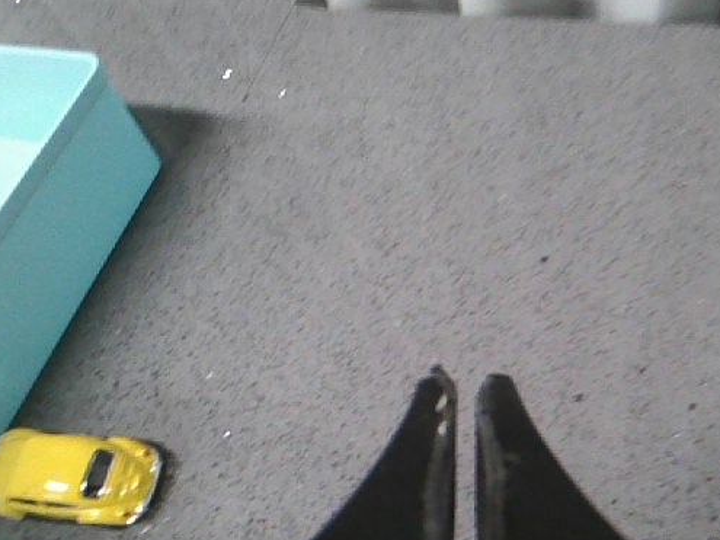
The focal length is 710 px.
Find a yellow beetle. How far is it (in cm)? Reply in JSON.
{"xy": [83, 479], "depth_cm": 38.5}
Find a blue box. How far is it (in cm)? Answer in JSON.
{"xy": [70, 162], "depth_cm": 45.1}
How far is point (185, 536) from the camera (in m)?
0.393
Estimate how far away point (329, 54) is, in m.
0.591
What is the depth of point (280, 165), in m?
0.533
